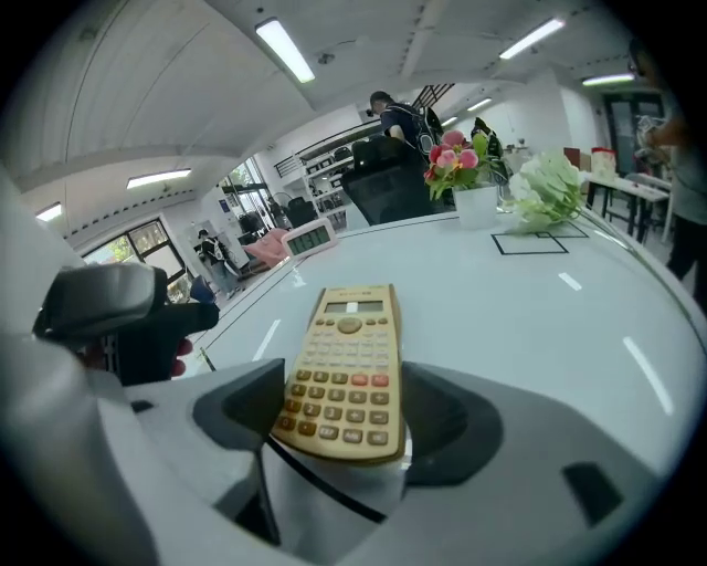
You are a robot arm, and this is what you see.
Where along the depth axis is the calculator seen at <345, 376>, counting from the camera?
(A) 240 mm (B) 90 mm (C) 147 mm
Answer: (B) 90 mm
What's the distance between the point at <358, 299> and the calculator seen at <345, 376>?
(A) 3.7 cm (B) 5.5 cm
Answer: (B) 5.5 cm
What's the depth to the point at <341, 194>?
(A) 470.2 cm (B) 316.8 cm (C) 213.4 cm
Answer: (B) 316.8 cm
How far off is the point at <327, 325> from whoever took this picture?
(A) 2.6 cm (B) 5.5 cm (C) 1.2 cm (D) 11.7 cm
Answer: (D) 11.7 cm
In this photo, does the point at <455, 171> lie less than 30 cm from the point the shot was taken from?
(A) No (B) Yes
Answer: (B) Yes
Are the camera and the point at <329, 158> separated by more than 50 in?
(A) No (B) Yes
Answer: (B) Yes
